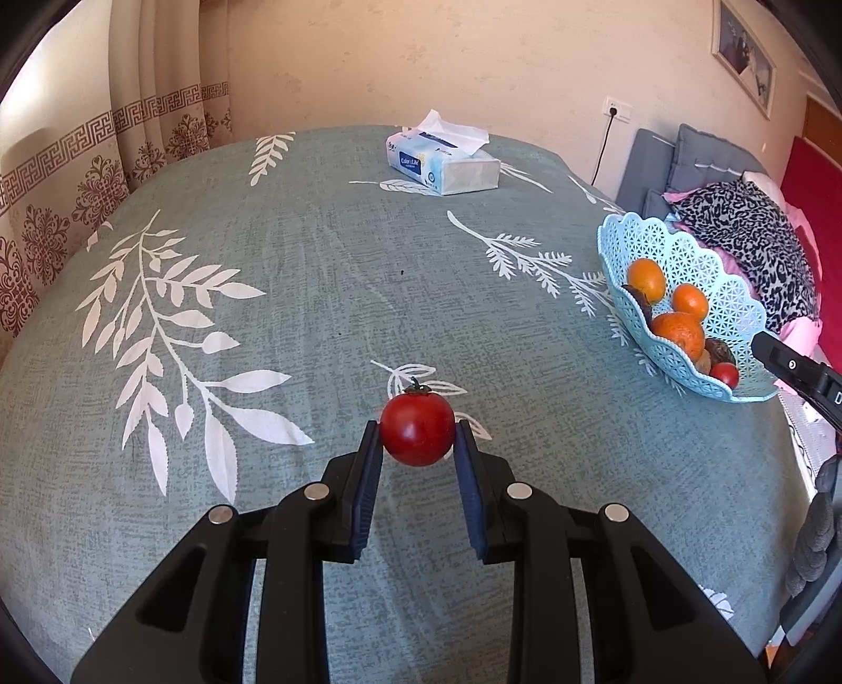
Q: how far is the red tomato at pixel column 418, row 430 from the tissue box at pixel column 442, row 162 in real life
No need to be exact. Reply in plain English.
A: From the tissue box to the red tomato it is 30 centimeters.
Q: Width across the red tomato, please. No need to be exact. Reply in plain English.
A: The width of the red tomato is 3 centimeters.
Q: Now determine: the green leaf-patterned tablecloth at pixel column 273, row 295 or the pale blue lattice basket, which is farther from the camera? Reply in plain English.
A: Between the green leaf-patterned tablecloth and the pale blue lattice basket, the more distant from the lens is the pale blue lattice basket.
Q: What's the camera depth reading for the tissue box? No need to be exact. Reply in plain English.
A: In this image, the depth of the tissue box is roughly 30 centimeters.
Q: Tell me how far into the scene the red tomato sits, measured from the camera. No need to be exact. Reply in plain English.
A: The camera sees the red tomato at a depth of 11 centimeters.
